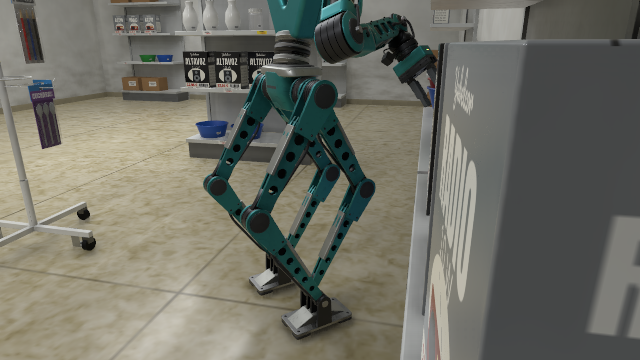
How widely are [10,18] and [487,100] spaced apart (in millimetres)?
7069

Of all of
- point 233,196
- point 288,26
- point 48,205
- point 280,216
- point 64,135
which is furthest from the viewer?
point 64,135

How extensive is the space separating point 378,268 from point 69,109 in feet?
18.794

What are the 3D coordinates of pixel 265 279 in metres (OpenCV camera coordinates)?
(-0.200, 0.366, 1.545)

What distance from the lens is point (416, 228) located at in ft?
2.035

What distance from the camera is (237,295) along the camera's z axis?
151.1cm

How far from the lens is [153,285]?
1.574 meters

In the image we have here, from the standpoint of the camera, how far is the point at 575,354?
118 millimetres

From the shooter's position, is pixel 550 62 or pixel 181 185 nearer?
pixel 550 62

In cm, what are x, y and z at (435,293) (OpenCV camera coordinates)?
(7.3, 7.2, 26.7)

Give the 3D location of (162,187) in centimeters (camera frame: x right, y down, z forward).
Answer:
(-99.3, 4.7, 265.2)

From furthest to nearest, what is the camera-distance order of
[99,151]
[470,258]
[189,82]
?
[99,151]
[189,82]
[470,258]

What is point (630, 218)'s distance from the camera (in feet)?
0.341

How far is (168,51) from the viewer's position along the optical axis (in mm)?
6719

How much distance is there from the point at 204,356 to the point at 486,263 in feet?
4.125

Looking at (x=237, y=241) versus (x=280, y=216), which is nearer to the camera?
(x=237, y=241)

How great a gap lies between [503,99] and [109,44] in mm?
8033

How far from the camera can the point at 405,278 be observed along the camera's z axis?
1.618 m

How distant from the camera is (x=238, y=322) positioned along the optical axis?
4.476 feet

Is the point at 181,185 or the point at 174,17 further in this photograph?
the point at 174,17

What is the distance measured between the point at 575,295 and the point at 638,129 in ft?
0.149

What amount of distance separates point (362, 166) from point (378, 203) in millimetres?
756

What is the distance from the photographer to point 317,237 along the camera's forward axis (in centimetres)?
196.3
